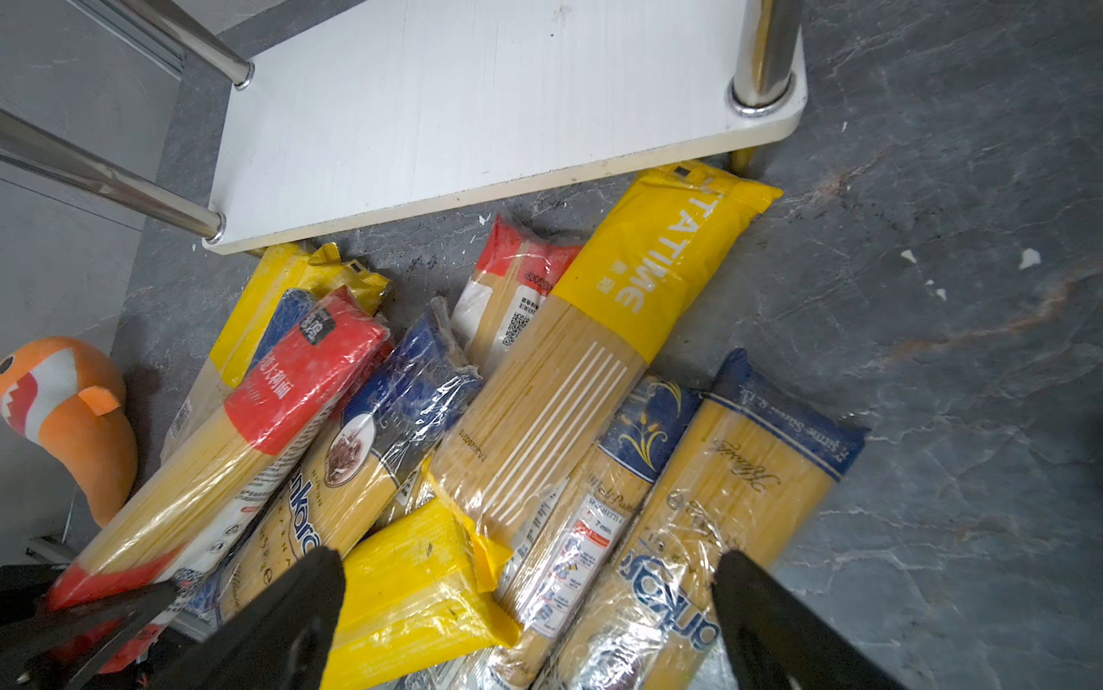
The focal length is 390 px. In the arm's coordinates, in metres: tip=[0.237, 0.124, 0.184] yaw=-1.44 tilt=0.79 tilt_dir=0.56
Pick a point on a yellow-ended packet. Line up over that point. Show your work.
Yellow-ended packet: pixel (423, 614)
Spot straight below the gripper: (620, 494)
Gap right in the image ~ -0.120 m
Gap up in the image ~ -0.068 m
Image right, in the arm's axes = (cos(yaw), sin(yaw)) = (cos(-1.44), sin(-1.44)) = (0.130, -0.991)
Image up, in the arm's axes = (-sin(yaw), cos(yaw)) = (0.991, 0.130)
Move = gap right * image right + gap up * image up = -0.120 * (0.130, -0.991) + (-0.068) * (0.991, 0.130) = (-0.083, 0.110) m
Goal = tip + move = (0.237, 0.124) + (-0.083, 0.110) = (0.154, 0.234) m
Length of the move = sqrt((-0.083)**2 + 0.110**2) = 0.138 m
Already lined up (within 0.02 m)? 0.138 >= 0.02, so no
